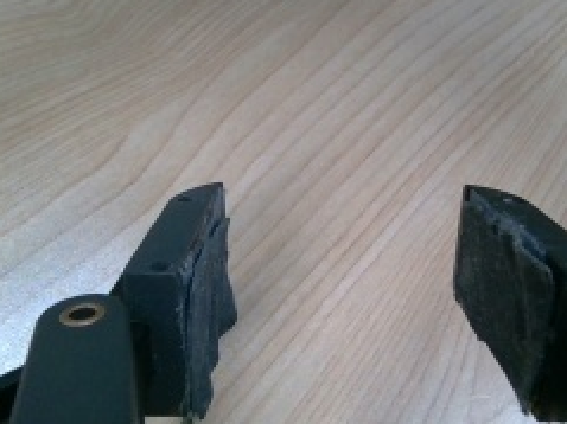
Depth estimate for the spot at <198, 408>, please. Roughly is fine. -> ~8 centimetres
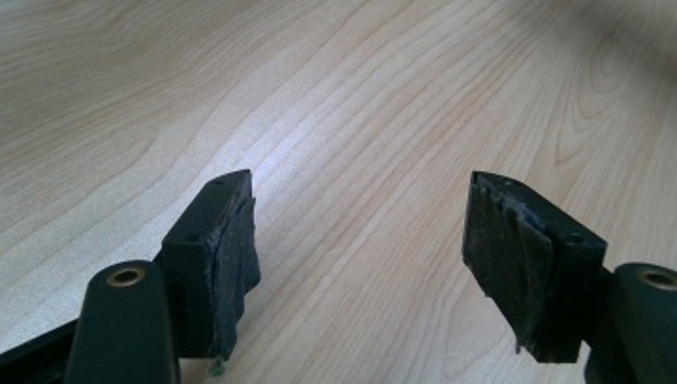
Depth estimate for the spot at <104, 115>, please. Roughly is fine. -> ~14 centimetres
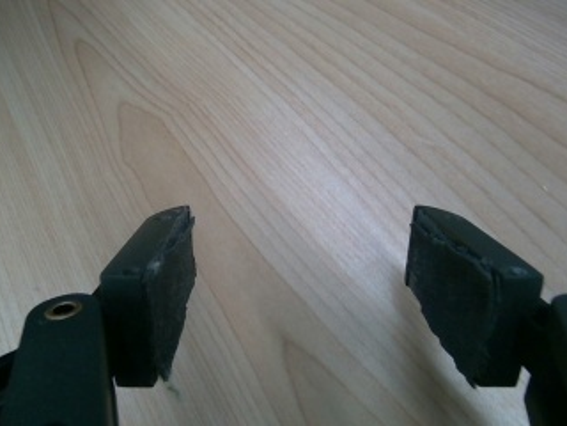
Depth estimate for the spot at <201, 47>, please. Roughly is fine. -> ~18 centimetres
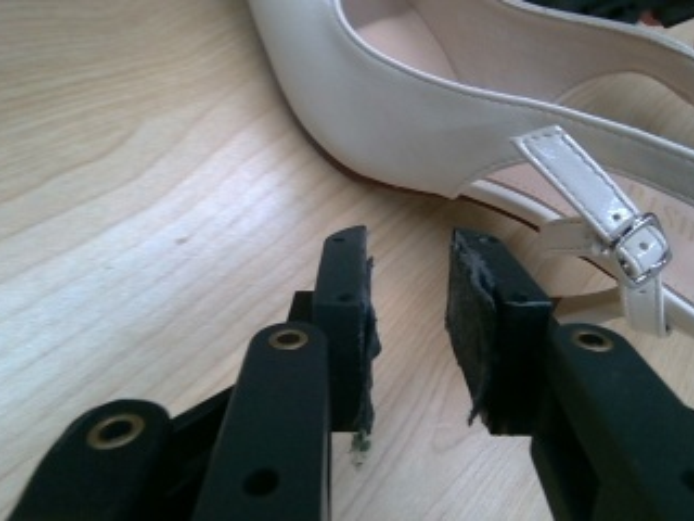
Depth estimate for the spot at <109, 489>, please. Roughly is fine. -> ~5 centimetres
